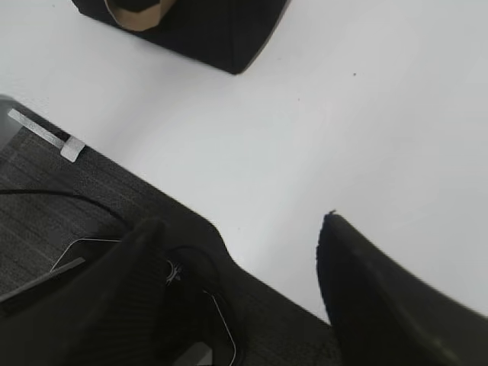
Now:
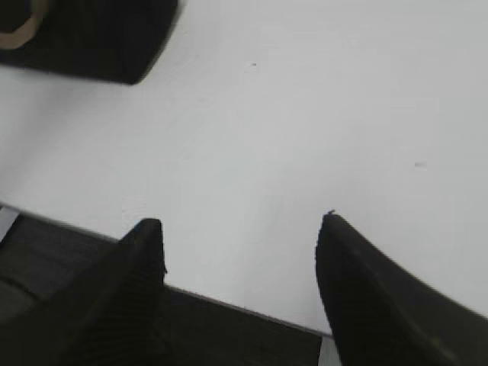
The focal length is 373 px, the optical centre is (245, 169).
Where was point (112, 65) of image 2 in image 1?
[221, 55]
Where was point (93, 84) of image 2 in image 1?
[201, 66]
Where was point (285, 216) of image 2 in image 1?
hidden
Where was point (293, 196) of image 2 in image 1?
hidden
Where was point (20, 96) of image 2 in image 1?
[138, 67]
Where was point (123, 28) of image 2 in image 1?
[240, 32]
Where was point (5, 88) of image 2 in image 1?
[126, 55]
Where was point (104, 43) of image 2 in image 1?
[218, 39]
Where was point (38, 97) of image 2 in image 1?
[153, 71]
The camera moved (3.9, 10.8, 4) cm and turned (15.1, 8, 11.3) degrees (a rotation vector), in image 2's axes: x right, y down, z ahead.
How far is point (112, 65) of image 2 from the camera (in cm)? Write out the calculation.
In image 1: (221, 55)
Lens distortion: small
With the camera's turn undone = (221, 55) rotated by (-15.1, -8, -11.3) degrees = (158, 167)
Disparity in y = 167 - 65 = 102 px
Pixels from centre = 167 - 169 = -2 px
Depth = (focal length × move down - pixels from centre × move ahead) / disparity = (373 × 10.8 - (-2) × 4) / 102 = (4028.4 - (-8)) / 102 = 4036.4 / 102 = 39.6 cm
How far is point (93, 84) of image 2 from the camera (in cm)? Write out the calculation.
In image 1: (201, 66)
Lens distortion: small
With the camera's turn undone = (201, 66) rotated by (-15.1, -8, -11.3) degrees = (140, 180)
Disparity in y = 180 - 84 = 96 px
Pixels from centre = 180 - 169 = 11 px
Depth = (focal length × move down - pixels from centre × move ahead) / disparity = (373 × 10.8 - 11 × 4) / 96 = (4028.4 - 44) / 96 = 3984.4 / 96 = 41.5 cm
